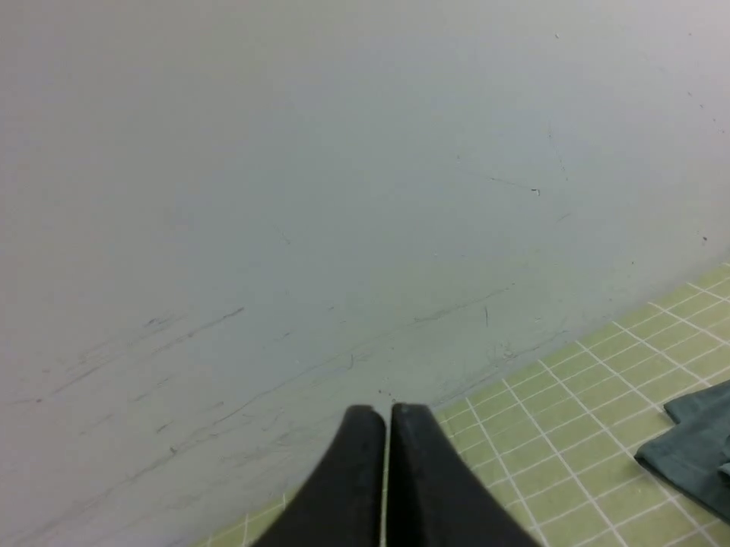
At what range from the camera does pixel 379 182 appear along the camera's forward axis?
694 millimetres

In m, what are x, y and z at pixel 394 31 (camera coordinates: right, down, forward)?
(0.027, -0.225, 0.643)

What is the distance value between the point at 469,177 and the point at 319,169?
0.514 feet

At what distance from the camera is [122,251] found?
670 mm

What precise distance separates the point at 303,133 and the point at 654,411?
1.351ft

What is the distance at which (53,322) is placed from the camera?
0.69 meters

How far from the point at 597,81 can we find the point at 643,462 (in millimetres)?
379

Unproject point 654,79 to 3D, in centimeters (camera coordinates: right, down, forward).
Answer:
(29.8, -20.0, 71.0)

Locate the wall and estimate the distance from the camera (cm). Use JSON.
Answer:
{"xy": [263, 189], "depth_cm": 67.3}

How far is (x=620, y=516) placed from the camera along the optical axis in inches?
20.05

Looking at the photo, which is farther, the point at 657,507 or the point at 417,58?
the point at 417,58

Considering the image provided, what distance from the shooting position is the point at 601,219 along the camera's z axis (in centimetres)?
75.7

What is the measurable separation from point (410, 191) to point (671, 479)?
357 millimetres

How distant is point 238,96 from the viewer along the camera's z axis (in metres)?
0.64

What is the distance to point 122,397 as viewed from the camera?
0.73 meters

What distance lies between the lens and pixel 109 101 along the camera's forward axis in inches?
24.41

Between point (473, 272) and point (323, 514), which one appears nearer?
point (323, 514)

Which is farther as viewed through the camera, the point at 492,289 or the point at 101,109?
the point at 492,289
